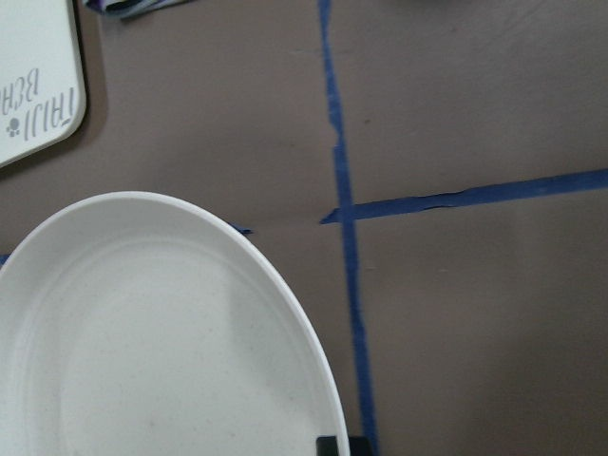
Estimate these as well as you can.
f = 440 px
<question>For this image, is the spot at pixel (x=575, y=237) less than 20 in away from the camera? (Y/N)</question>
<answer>Y.</answer>
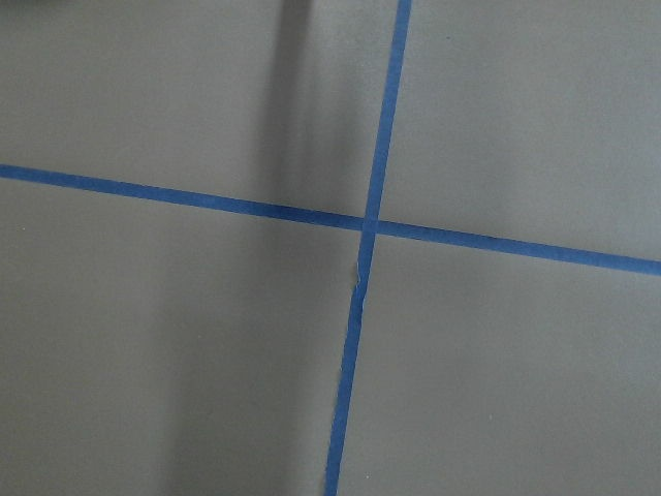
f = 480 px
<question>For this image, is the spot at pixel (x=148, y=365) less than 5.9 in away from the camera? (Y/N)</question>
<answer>N.</answer>
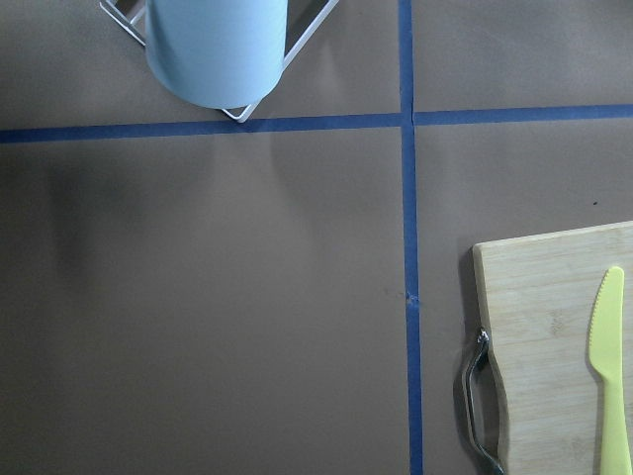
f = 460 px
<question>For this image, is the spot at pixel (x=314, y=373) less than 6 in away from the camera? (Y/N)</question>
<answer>N.</answer>
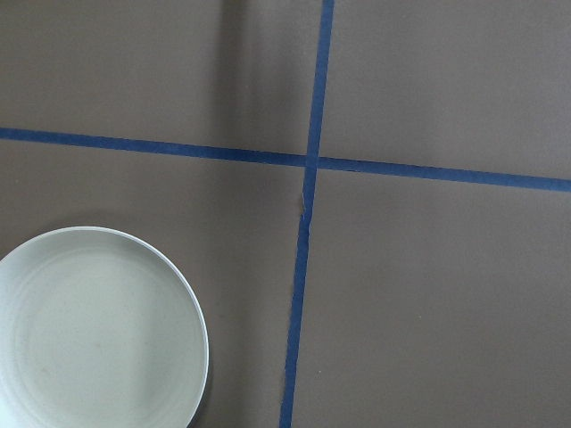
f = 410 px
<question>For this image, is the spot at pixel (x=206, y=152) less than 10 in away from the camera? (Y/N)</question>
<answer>N.</answer>
